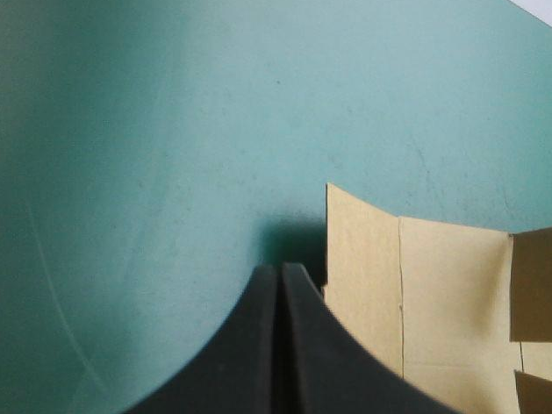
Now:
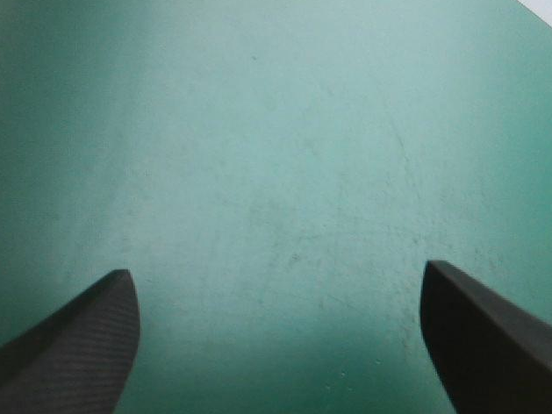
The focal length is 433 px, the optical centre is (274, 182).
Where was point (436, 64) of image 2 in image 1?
[452, 80]
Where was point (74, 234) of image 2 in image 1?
[127, 242]
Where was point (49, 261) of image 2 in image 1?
[107, 266]
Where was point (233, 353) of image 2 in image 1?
hidden
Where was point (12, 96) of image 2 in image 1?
[73, 124]
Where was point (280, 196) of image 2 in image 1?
[307, 206]
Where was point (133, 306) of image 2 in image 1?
on the gripper
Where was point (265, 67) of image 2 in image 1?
[290, 90]
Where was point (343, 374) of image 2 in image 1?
hidden
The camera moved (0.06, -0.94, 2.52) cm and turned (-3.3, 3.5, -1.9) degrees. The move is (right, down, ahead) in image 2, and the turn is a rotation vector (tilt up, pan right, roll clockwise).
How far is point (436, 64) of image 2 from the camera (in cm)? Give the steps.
In image 1: (452, 80)
Lens distortion: small
Corrected for the turn = (452, 80) rotated by (3.3, -3.5, 1.9) degrees = (428, 62)
Disparity in x = 428 - 436 = -8 px, too small to triangulate
Estimated depth ≈ 41.4 cm
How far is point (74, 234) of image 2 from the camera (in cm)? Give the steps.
In image 1: (127, 242)
Lens distortion: small
Corrected for the turn = (127, 242) rotated by (3.3, -3.5, 1.9) degrees = (96, 212)
Disparity in x = 96 - 74 = 22 px
Pixels from centre = 96 - 274 = -178 px
Depth = (focal length · move right - pixels from centre · move ahead) / disparity = (433 · 0.06 - (-178) · 2.52) / 22 = (25.98 - (-448.56)) / 22 = 474.54 / 22 = 21.6 cm
